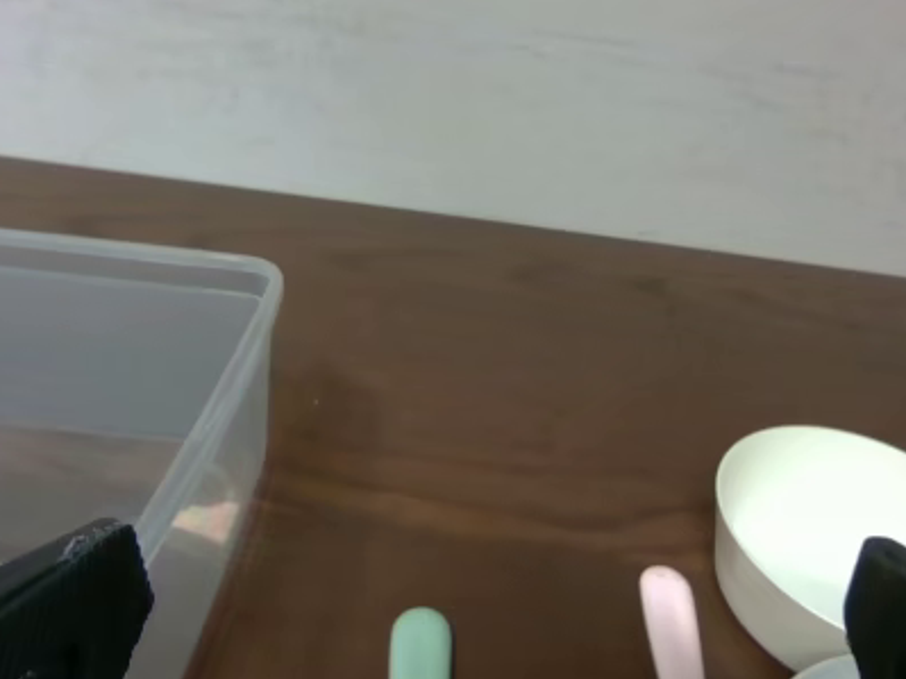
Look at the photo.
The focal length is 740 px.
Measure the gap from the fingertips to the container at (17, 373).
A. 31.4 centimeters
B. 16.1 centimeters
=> A. 31.4 centimeters
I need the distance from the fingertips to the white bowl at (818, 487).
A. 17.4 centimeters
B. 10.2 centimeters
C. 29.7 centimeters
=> C. 29.7 centimeters
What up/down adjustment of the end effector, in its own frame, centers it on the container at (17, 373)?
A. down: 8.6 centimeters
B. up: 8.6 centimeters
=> A. down: 8.6 centimeters
